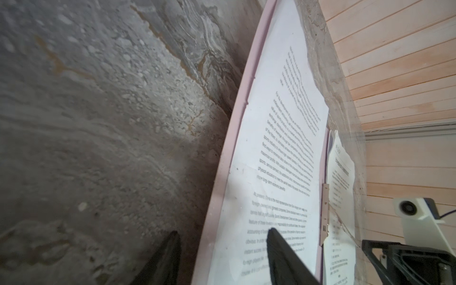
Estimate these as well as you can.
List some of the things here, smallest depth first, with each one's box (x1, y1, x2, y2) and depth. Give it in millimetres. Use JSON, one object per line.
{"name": "white printed paper", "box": [208, 0, 328, 285], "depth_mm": 144}
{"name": "white printed paper", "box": [323, 131, 356, 285], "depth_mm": 324}

